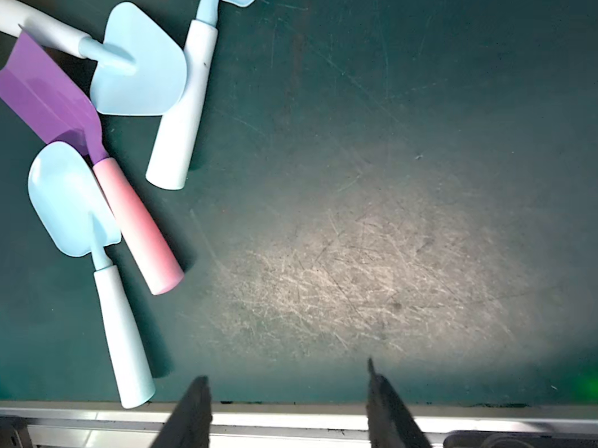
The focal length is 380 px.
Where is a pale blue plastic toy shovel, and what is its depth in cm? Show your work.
Pixel: (64, 190)
Endpoints: (45, 147), (154, 392)
Span in pixels = sqrt((154 - 45)**2 + (392 - 147)**2) = 268 px
Actual span ~ 20.2 cm
Depth = focal length * actual span / span in pixels = 380 * 20.2 / 268 = 28.6 cm
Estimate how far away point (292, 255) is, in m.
0.260
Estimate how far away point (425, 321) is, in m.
0.239
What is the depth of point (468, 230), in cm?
22.1
